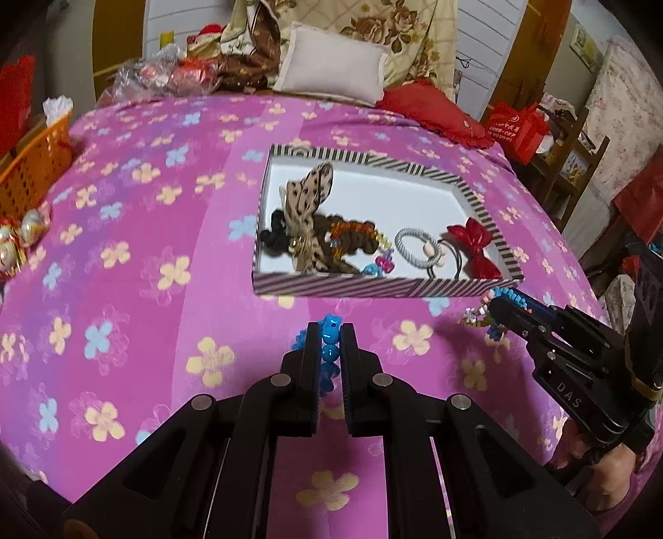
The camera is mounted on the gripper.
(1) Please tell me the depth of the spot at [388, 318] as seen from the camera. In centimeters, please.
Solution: 23.8 centimetres
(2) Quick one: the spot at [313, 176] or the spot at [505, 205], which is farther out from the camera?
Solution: the spot at [505, 205]
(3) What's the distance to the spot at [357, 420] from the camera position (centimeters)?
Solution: 6.5 centimetres
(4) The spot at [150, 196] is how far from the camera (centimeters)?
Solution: 27.4 centimetres
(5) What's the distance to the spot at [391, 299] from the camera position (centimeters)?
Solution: 25.1 centimetres
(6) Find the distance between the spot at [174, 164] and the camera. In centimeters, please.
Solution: 31.9 centimetres
